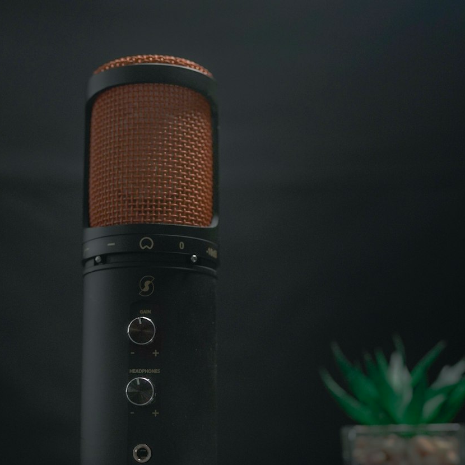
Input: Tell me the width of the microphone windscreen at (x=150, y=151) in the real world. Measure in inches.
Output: Close to 1.7 inches.
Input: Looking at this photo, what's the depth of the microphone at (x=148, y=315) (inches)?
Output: Approximately 15.8 inches.
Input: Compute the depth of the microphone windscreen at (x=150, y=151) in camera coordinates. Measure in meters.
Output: 0.411 meters.
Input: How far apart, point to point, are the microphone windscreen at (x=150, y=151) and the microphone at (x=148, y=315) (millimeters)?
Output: roughly 60 millimeters
